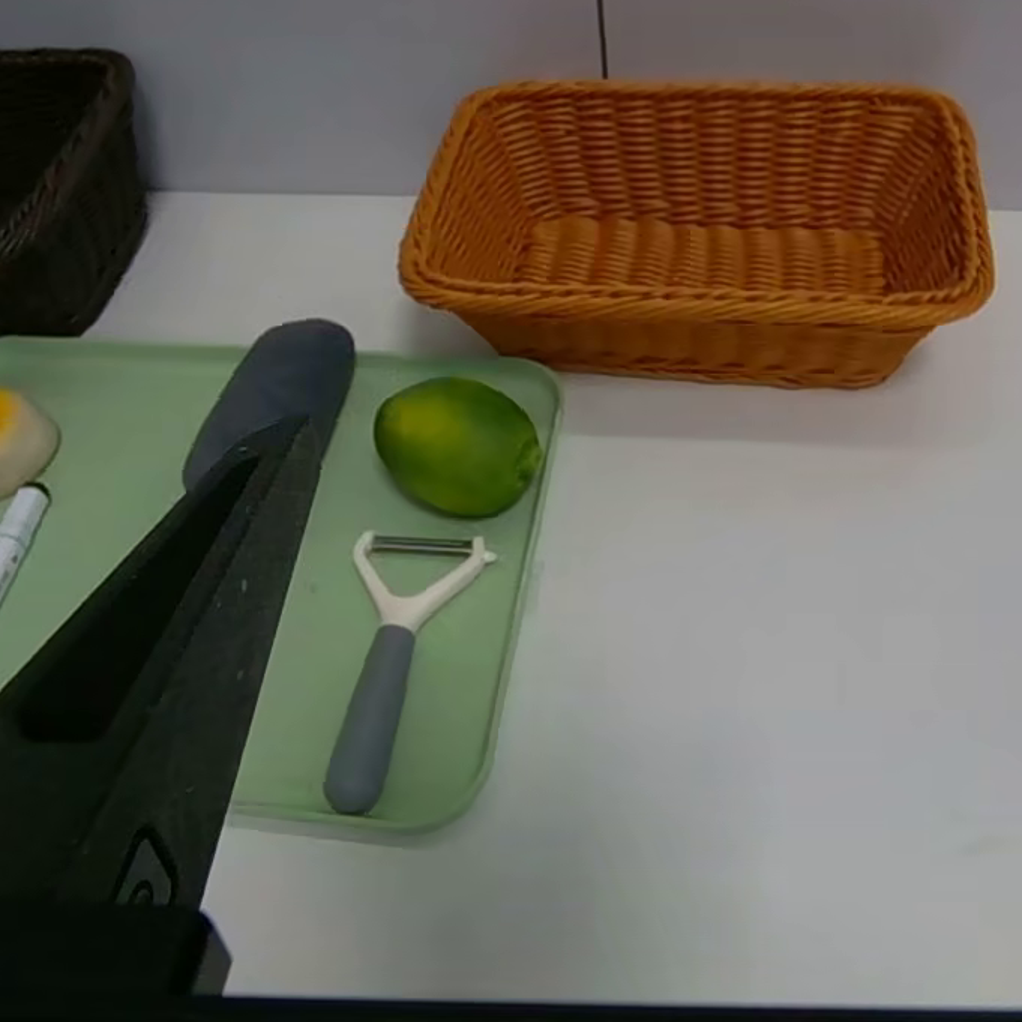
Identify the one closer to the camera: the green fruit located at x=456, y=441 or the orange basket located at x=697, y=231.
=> The green fruit.
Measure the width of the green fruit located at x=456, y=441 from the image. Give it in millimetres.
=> 79 millimetres.
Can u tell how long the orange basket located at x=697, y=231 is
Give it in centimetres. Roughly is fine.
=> 29 centimetres.
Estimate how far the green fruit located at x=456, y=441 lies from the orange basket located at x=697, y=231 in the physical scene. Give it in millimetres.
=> 252 millimetres.
